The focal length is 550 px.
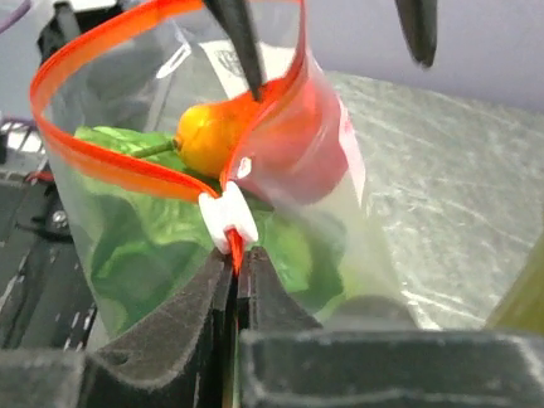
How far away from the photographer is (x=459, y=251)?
52.1cm

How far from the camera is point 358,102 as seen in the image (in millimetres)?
683

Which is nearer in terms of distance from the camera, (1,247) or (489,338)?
(489,338)

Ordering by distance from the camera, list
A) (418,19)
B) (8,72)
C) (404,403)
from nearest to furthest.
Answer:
(404,403)
(418,19)
(8,72)

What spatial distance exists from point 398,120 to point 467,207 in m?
0.153

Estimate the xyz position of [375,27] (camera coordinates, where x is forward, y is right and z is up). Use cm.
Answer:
(70.3, 13.4, 22.9)

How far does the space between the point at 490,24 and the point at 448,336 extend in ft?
2.479

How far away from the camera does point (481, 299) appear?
1.580ft

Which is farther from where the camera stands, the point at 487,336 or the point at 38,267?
the point at 38,267

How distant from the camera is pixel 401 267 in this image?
48.9 cm

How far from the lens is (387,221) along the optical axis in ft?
1.741

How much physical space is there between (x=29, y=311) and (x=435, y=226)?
1.217ft

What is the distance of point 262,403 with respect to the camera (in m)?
0.033

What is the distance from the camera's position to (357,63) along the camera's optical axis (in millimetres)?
737

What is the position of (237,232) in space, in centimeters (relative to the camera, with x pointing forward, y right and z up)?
(14.3, -0.9, -0.7)

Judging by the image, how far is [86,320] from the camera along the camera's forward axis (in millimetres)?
387

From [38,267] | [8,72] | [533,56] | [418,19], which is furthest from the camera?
[533,56]

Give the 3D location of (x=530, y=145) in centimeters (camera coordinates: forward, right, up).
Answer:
(69.1, 32.6, 7.4)

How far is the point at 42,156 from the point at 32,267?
0.124 meters

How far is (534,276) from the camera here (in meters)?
0.333

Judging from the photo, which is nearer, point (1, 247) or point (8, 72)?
point (1, 247)
